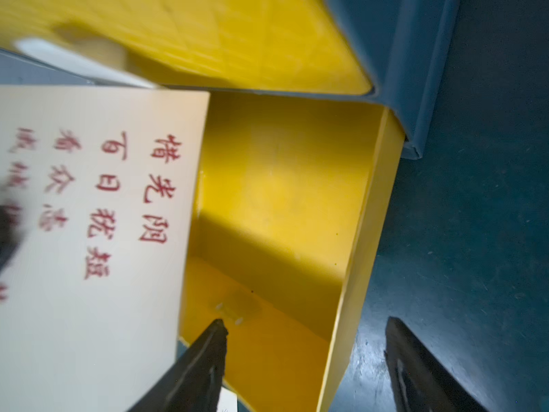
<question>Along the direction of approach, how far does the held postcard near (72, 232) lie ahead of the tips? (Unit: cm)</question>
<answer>1.4 centimetres</answer>
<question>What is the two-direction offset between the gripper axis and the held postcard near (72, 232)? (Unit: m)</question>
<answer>left 0.091 metres and up 0.037 metres</answer>
